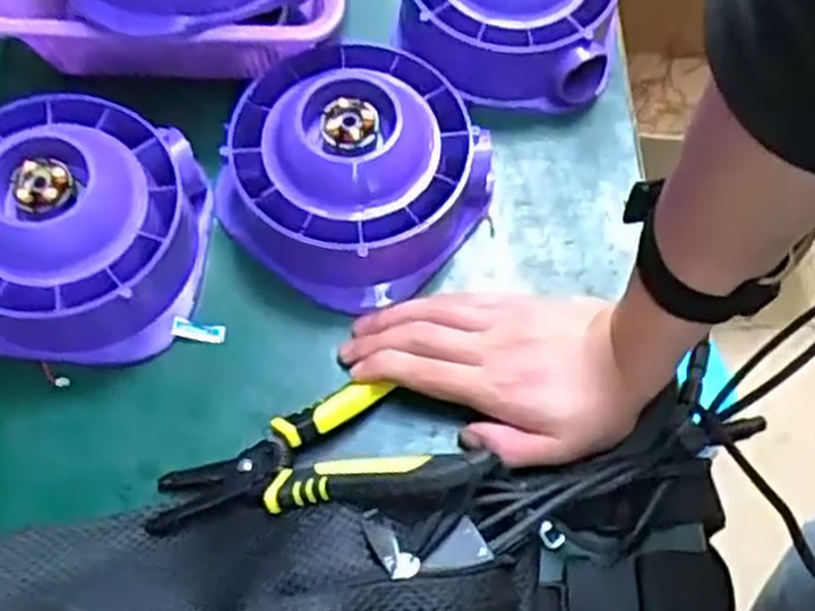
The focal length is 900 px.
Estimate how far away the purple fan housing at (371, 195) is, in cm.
49.4
